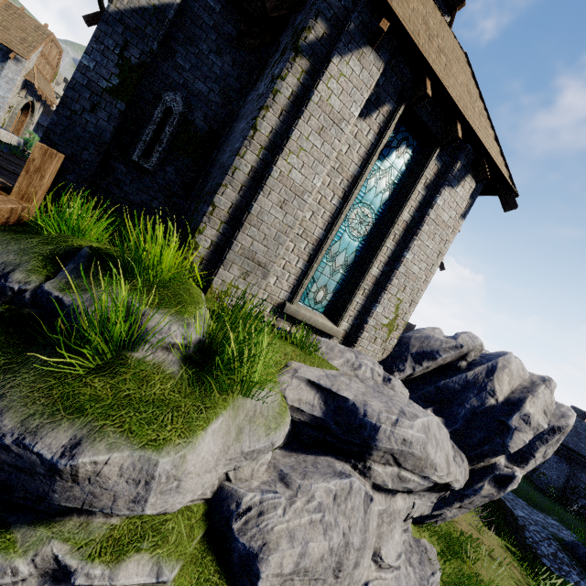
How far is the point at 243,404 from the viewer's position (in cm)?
334

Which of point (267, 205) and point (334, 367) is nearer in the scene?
point (267, 205)

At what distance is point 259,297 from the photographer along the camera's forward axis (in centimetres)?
597

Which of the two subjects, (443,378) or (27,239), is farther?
(443,378)

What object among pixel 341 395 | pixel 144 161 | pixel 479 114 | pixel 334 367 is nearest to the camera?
pixel 341 395

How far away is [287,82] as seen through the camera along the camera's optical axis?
5.07 metres

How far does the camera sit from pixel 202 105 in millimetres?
7211

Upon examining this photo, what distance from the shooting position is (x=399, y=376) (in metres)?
7.72

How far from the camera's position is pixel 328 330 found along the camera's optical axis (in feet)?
22.3

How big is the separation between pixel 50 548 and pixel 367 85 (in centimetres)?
768

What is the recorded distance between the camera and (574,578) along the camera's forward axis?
11.7 m

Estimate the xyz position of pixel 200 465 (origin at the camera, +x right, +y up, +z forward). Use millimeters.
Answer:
(-851, -1597, 2711)

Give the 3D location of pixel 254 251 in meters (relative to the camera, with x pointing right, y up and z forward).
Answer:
(-0.72, 0.77, 5.43)

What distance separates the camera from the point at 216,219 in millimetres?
5184

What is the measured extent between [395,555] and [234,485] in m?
3.98

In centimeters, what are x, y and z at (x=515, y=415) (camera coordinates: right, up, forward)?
(535, -295, 706)

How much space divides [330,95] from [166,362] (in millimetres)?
5197

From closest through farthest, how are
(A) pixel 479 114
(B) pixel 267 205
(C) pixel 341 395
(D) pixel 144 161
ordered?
(C) pixel 341 395 → (B) pixel 267 205 → (D) pixel 144 161 → (A) pixel 479 114

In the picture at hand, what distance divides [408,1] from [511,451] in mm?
9929

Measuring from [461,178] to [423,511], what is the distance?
7804mm

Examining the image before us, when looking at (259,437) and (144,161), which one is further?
(144,161)

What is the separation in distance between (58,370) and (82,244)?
213 centimetres

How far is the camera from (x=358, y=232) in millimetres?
6785
